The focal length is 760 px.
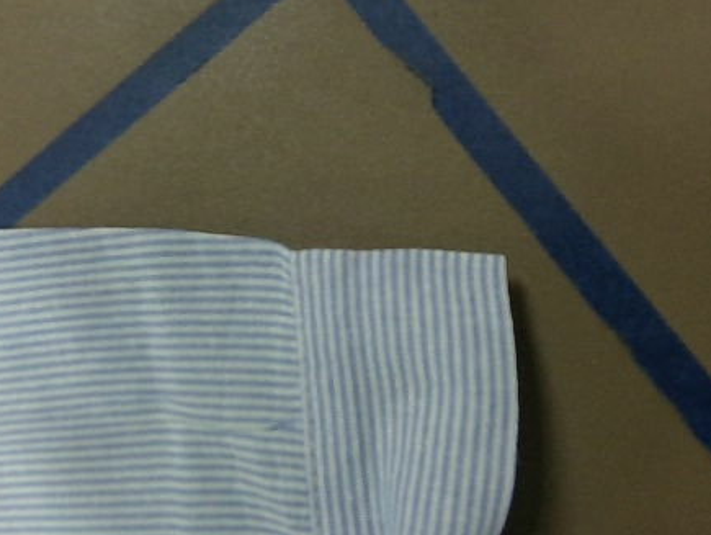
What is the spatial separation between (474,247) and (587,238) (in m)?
0.024

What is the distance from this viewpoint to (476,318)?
159mm

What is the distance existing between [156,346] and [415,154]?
0.073 m

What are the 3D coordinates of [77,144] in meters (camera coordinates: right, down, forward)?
(-0.068, -0.030, 0.183)

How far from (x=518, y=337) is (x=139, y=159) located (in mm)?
98

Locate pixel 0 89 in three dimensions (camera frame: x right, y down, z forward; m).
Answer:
(-0.090, -0.045, 0.187)

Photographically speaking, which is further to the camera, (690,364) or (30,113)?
(30,113)

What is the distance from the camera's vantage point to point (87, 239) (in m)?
0.177

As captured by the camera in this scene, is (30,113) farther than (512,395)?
Yes

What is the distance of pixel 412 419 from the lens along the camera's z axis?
158mm

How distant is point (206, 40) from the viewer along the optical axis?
179 mm

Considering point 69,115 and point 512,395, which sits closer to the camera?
point 512,395

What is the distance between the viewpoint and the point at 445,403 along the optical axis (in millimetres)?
156

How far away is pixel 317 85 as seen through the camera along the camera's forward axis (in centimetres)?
17.4

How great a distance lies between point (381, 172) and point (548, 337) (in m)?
0.051

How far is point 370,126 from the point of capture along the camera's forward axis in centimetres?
17.2

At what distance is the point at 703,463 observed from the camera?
15.8 centimetres

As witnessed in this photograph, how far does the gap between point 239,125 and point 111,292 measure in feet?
0.161

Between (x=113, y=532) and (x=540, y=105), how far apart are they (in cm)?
13.4

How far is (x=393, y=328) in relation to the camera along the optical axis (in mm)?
162

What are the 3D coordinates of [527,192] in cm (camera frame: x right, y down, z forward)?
(3.7, -1.6, 16.6)
